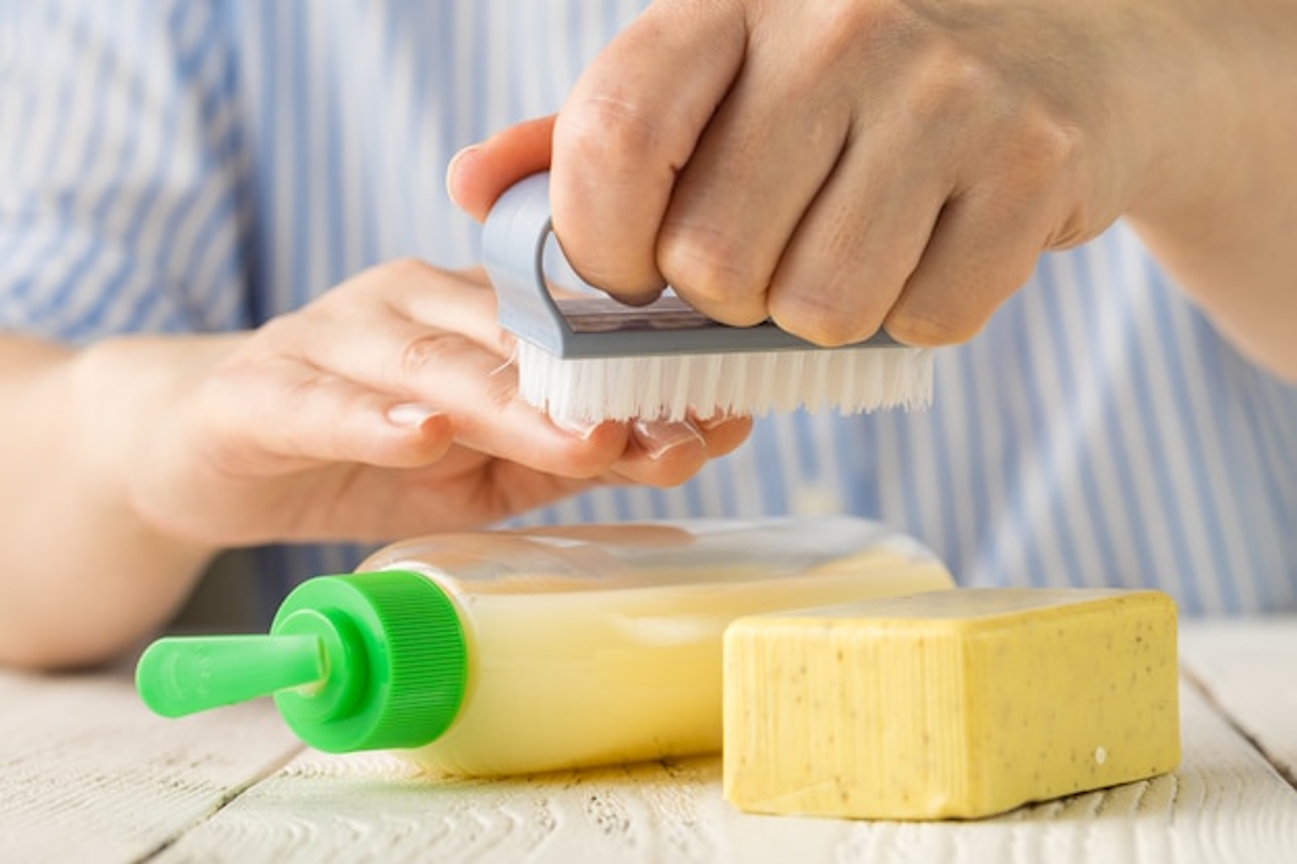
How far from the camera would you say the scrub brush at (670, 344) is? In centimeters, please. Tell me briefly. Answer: 50.5 cm or so.
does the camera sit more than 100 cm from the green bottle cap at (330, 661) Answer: No
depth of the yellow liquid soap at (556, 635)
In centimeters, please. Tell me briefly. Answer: About 52.2 cm from the camera.
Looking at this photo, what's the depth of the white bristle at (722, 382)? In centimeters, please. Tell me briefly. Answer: About 53.0 cm.
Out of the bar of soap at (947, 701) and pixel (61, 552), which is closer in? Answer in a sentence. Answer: I'd say the bar of soap at (947, 701).
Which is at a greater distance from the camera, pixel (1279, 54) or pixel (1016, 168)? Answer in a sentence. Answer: Pixel (1279, 54) is further.
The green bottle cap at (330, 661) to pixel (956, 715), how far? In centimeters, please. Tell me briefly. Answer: About 12.5 cm.
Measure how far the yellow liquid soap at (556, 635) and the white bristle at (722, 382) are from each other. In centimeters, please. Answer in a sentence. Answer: It's about 6.0 cm.
